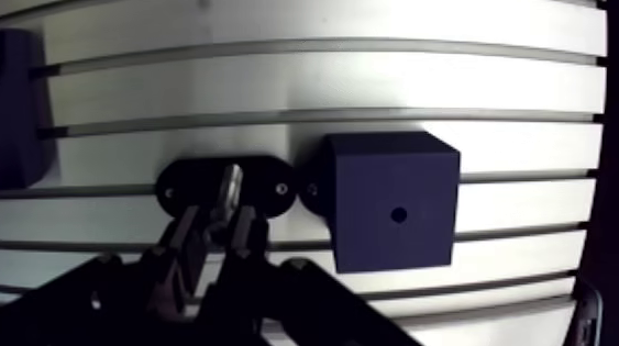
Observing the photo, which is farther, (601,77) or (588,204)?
(588,204)

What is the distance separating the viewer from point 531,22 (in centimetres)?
28.1

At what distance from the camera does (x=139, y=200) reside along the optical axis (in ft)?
1.015

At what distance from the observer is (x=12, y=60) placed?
24.8 centimetres

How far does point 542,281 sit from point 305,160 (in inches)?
9.96

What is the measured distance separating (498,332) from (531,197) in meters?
0.131

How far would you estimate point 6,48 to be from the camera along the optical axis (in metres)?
0.240

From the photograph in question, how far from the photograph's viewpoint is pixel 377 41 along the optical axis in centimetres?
29.2

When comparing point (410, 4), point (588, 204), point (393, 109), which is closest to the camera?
point (410, 4)

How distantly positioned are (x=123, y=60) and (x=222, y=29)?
0.081 metres

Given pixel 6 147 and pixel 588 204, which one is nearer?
pixel 6 147

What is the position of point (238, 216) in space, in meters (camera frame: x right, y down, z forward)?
(-0.028, 0.017, 0.161)

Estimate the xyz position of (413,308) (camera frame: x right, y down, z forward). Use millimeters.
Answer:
(91, 117, 345)

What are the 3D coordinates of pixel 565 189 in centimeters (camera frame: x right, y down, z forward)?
(22.5, 1.3, 32.0)

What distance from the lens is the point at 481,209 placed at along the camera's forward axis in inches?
12.66

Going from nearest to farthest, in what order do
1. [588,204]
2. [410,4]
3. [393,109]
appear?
1. [410,4]
2. [393,109]
3. [588,204]

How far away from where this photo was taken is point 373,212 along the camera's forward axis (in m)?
0.243

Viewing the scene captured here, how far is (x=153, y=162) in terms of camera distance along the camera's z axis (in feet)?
0.990

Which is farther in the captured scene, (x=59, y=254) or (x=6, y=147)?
(x=59, y=254)

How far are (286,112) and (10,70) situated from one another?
0.700 ft

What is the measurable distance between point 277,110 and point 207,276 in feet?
0.475

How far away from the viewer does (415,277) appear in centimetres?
33.5

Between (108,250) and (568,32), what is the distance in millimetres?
427
